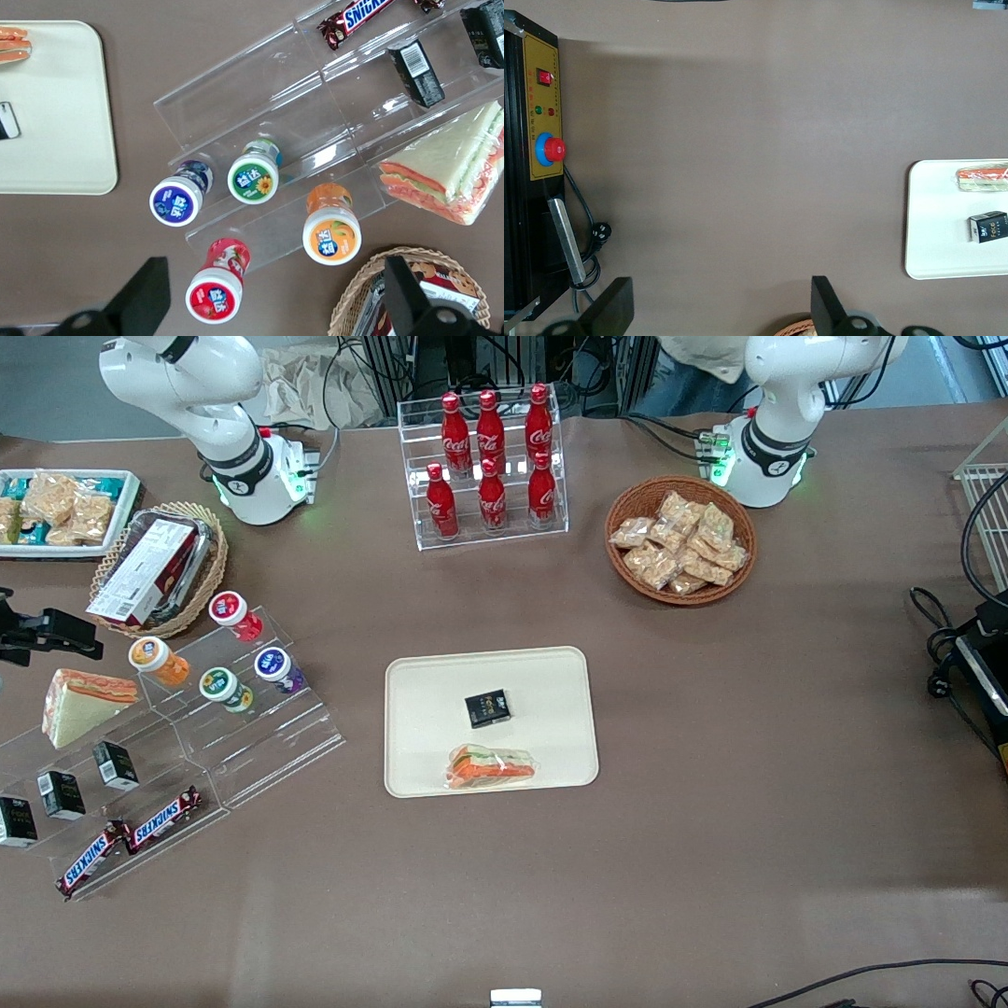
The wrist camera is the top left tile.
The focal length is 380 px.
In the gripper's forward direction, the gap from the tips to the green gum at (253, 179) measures 9.8 in.
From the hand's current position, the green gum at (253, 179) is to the left.
